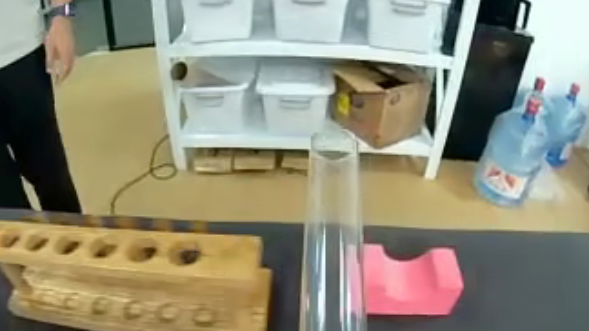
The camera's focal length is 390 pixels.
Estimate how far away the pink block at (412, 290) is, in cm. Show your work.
Actual size ≈ 4.8 cm
Edge pixels: (412, 315), (413, 256)
Apparent size = √((413 - 412)² + (315 - 256)²) = 59 px
Distance = focal length × actual size / apparent size = 390 × 4.8 / 59 = 31.7 cm
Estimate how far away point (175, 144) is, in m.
1.540
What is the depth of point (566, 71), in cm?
180.0
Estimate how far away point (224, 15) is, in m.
1.172
